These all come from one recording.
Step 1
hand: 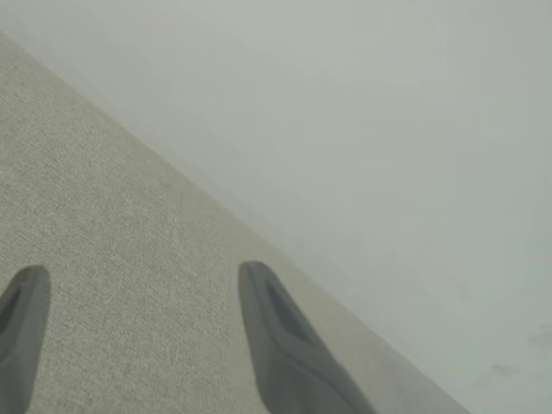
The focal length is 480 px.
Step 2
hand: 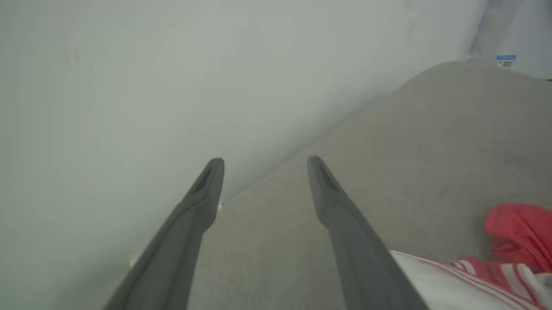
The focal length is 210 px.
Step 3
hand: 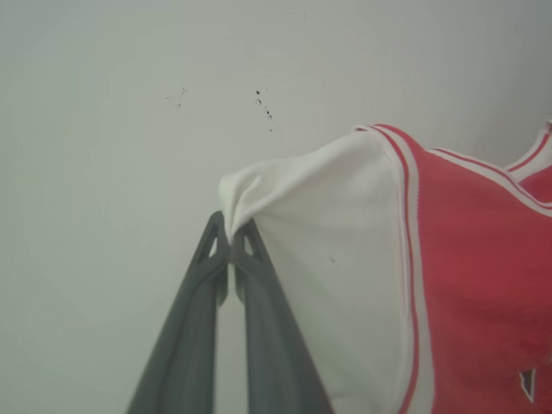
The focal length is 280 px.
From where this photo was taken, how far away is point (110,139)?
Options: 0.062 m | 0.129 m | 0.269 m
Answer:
0.269 m
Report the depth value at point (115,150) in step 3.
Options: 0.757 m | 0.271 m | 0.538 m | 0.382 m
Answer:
0.271 m
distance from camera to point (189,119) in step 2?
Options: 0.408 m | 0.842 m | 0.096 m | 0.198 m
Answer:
0.408 m
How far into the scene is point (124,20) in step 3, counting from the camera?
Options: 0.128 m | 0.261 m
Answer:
0.261 m
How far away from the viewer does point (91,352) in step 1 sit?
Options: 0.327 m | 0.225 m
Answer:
0.225 m
